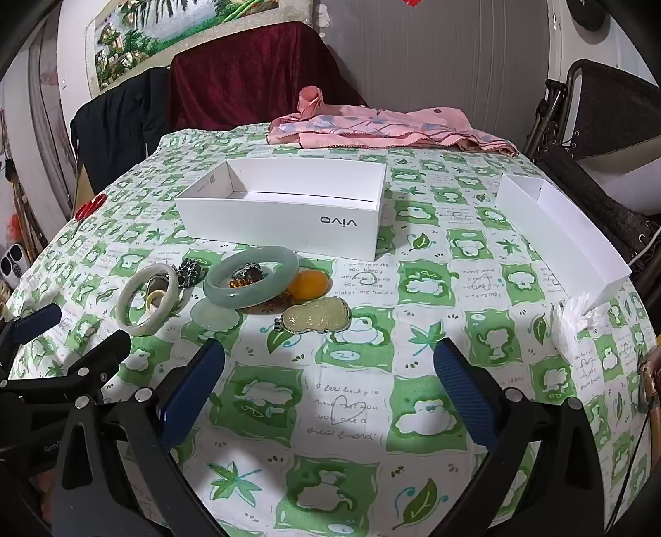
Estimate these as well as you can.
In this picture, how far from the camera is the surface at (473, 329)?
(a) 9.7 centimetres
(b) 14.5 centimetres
(b) 14.5 centimetres
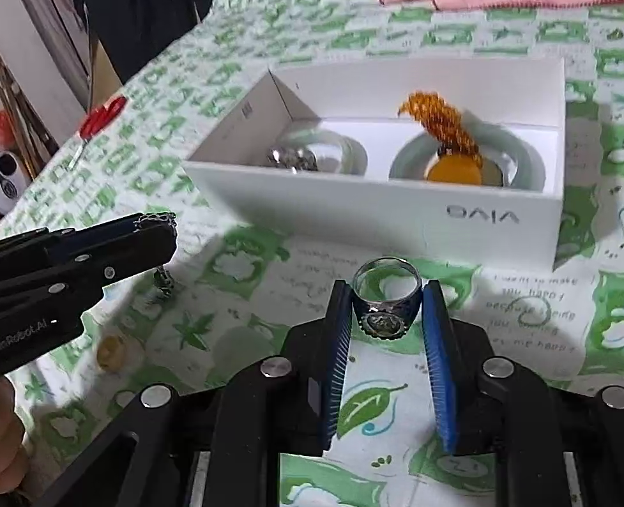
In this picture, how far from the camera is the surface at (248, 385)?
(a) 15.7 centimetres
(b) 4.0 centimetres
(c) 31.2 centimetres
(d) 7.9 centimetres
(d) 7.9 centimetres
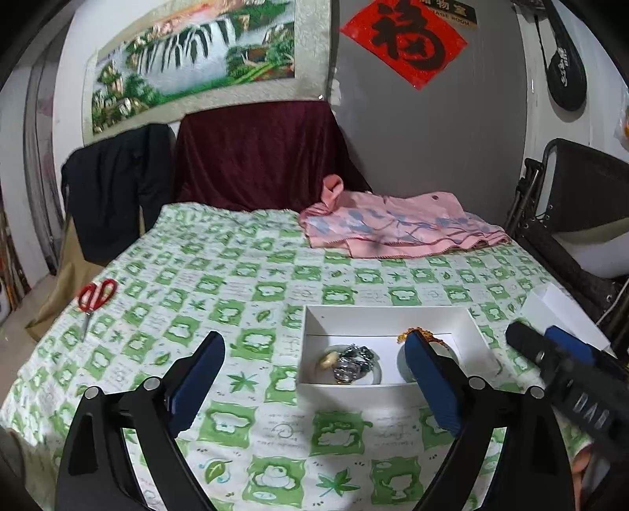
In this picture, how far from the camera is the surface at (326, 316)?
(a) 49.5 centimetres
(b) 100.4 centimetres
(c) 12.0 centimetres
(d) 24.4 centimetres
(d) 24.4 centimetres
